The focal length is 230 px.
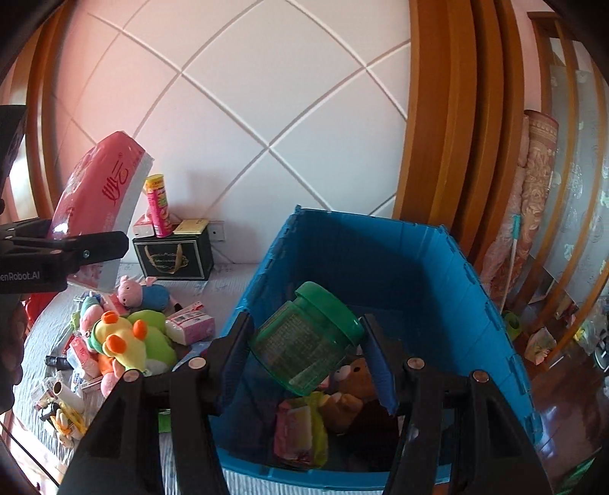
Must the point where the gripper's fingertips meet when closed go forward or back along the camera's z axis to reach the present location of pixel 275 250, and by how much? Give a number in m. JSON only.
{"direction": "forward", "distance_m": 0.284}

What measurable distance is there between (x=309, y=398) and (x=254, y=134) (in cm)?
74.1

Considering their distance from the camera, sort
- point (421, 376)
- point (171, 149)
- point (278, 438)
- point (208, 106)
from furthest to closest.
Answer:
point (171, 149) > point (208, 106) > point (278, 438) > point (421, 376)

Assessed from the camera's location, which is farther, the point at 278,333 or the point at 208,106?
the point at 208,106

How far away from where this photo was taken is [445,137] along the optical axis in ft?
1.859

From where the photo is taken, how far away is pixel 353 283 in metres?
0.686

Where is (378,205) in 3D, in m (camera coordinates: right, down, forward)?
(0.276, -0.193, 0.824)

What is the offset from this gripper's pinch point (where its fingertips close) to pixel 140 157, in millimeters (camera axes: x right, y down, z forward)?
(-128, -115, 7)

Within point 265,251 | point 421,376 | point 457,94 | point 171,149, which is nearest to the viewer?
point 421,376

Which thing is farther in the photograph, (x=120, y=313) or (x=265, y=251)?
(x=265, y=251)

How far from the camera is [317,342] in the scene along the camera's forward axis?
3.84 inches

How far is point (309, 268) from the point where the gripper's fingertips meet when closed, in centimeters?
56.3

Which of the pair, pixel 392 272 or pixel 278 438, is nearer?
pixel 278 438

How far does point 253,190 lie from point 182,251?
0.322 m

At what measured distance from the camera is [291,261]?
0.499m

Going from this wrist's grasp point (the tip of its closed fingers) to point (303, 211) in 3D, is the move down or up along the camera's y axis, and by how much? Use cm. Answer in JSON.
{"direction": "up", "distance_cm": 15.8}

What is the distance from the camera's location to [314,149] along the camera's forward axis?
0.703 m

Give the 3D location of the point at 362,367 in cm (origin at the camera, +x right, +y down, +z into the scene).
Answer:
(11.6, 21.9, 42.2)

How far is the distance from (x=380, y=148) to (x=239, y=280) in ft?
2.229

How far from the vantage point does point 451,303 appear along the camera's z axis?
0.421 meters

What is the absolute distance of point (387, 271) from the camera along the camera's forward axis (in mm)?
649

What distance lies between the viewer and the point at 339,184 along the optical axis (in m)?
0.774

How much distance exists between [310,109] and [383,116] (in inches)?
9.63

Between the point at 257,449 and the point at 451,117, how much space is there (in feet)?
3.133

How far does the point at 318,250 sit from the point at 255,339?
565 mm

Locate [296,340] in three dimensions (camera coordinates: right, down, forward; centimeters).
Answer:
(-0.3, 3.6, 9.7)

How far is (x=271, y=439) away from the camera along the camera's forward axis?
366 millimetres
